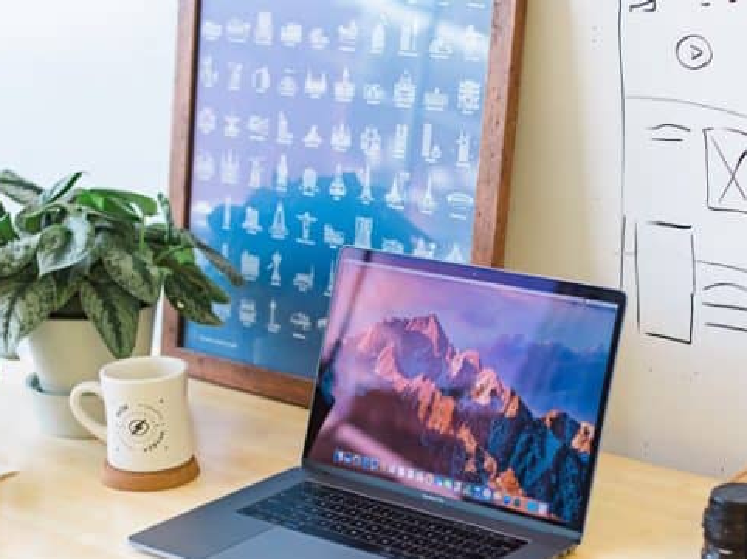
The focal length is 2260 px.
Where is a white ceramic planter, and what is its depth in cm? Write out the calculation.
Location: (72, 367)
Opposite edges: (36, 417), (144, 308)
Size in the image = √((144 − 36)² + (417 − 308)²) = 153 px
Physical size ≈ 15.9 cm
Depth = focal length × physical size / size in the image = 2260 × 15.9 / 153 = 234.9 cm
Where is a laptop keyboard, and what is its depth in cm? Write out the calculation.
Location: (383, 528)
Opposite edges: (240, 510), (504, 556)
Size in the image = √((504 − 240)² + (556 − 510)²) = 268 px
Physical size ≈ 25.0 cm
Depth = focal length × physical size / size in the image = 2260 × 25.0 / 268 = 210.8 cm
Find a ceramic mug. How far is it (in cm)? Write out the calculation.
Location: (141, 414)
Opposite edges: (115, 361), (169, 468)
Size in the image = √((169 − 115)² + (468 − 361)²) = 120 px
Physical size ≈ 11.7 cm
Depth = focal length × physical size / size in the image = 2260 × 11.7 / 120 = 220.3 cm
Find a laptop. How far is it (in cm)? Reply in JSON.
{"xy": [423, 448], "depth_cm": 218.0}
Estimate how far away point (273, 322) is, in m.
2.476
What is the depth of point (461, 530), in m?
2.116
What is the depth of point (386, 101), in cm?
234.9
